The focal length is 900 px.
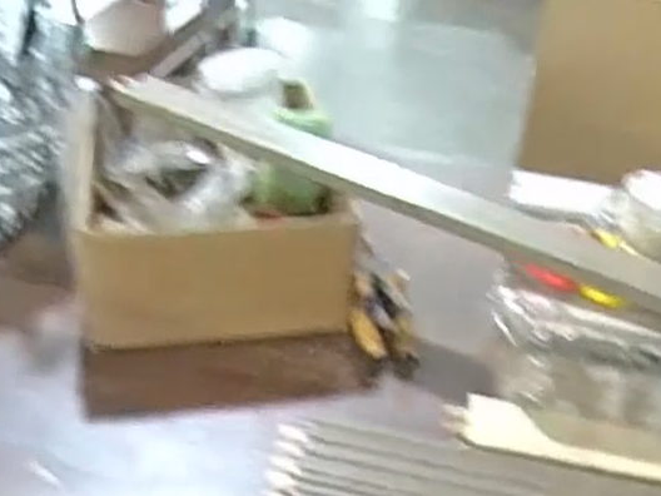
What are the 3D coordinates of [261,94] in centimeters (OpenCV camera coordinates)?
(-7.2, -15.8, 92.8)

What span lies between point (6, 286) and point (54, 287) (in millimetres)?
45

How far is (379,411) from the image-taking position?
2.517 ft

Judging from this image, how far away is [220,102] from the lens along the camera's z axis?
0.924 meters

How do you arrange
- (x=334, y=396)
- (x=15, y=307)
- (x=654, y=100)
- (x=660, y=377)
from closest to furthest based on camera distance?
(x=660, y=377) < (x=334, y=396) < (x=15, y=307) < (x=654, y=100)

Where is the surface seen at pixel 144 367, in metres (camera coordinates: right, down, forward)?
(-0.164, 0.105, 0.790)

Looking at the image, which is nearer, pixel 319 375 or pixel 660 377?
pixel 660 377

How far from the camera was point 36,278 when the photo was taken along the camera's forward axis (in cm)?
88.9

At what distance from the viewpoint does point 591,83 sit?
4.107 feet

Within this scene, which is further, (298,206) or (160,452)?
(298,206)

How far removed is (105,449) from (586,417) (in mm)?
382

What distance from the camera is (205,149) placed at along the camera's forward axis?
0.976m

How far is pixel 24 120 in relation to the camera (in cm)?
84.6

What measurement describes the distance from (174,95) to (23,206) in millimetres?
193

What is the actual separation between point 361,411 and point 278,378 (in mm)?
80

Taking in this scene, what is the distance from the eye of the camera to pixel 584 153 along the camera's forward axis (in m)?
1.260

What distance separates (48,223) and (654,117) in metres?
0.783

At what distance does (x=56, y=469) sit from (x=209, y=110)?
40.0 cm

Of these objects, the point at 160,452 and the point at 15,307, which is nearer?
the point at 160,452

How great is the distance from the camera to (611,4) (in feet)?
4.031

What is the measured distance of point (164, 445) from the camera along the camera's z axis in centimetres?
71.8

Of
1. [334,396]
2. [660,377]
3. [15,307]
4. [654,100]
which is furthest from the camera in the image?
[654,100]

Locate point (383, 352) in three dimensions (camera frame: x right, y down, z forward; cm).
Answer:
(4.7, 9.3, 80.1)
